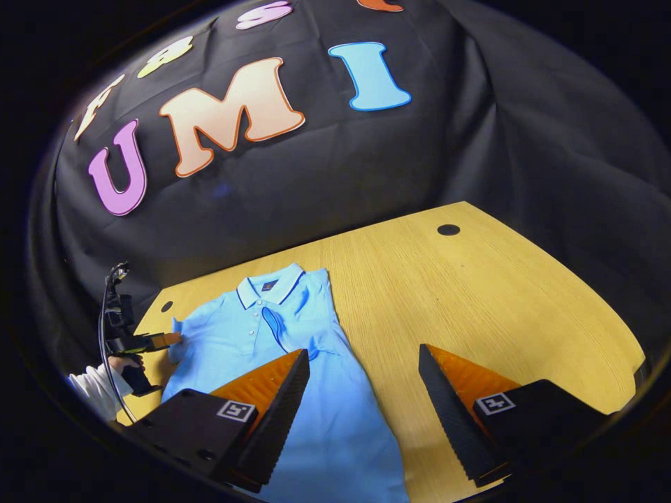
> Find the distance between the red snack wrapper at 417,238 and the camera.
I can't answer that: there isn't a red snack wrapper in the photo.
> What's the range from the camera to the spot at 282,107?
In camera coordinates, the spot at 282,107 has a depth of 41.3 cm.
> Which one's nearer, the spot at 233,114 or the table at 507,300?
Comparing the spot at 233,114 with the table at 507,300, the nearer to the camera is the table at 507,300.
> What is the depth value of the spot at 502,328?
Relative to the camera, the spot at 502,328 sits at a depth of 22.1 cm.
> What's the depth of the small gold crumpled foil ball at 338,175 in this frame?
There isn't a small gold crumpled foil ball in this view.
